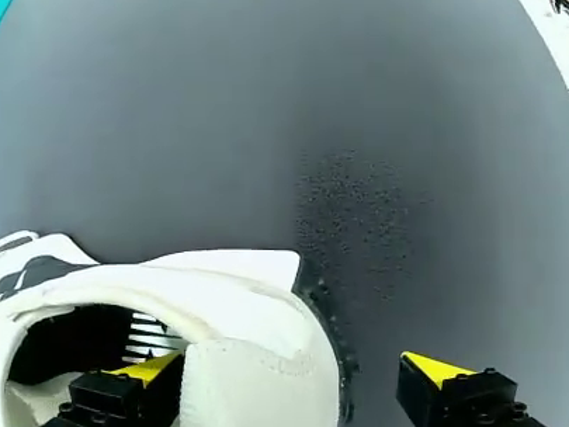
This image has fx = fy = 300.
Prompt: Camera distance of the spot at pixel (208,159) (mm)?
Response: 164 millimeters

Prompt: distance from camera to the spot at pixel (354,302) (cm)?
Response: 14.9 centimeters

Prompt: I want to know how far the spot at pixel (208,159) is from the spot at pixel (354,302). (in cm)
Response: 11.3 centimeters

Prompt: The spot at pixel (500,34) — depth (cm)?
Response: 16.8 centimeters

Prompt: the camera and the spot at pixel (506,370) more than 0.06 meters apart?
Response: yes

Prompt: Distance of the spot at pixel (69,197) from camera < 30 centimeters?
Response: yes

